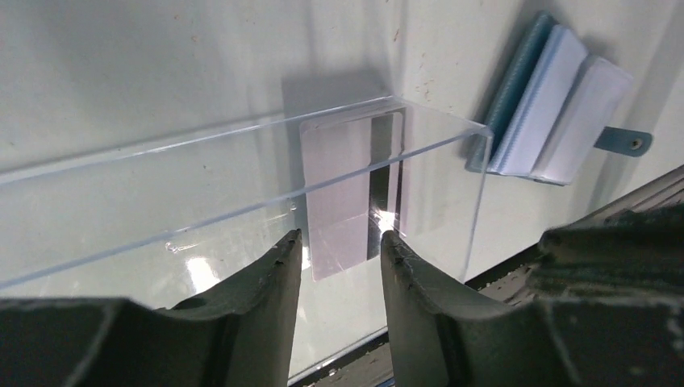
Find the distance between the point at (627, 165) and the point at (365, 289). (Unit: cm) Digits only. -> 37.4
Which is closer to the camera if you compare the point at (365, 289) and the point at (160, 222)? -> point at (160, 222)
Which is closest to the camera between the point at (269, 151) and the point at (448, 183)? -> point at (269, 151)
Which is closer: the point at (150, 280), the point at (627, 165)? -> point at (150, 280)
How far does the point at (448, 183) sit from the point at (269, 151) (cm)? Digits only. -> 13.7
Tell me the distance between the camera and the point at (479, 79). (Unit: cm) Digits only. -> 21.4
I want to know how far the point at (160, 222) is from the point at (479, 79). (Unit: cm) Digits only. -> 19.4
